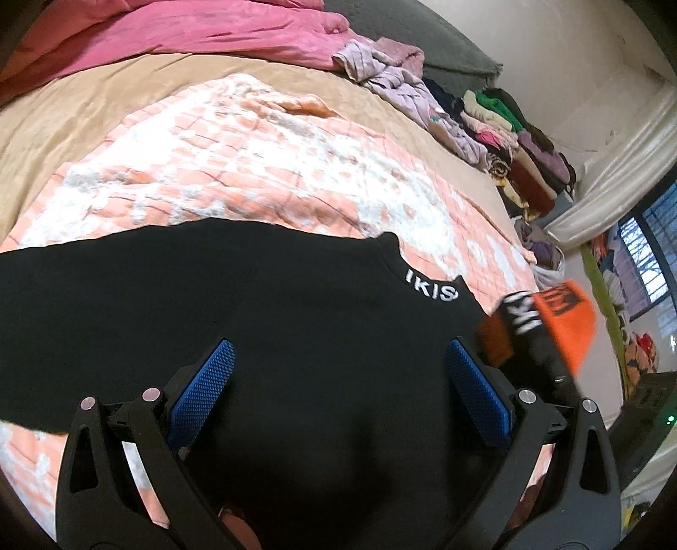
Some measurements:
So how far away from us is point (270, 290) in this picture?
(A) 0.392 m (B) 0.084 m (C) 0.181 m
C

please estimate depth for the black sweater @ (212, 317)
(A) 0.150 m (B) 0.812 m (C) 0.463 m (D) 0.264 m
A

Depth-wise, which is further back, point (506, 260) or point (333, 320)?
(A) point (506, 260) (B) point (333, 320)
A

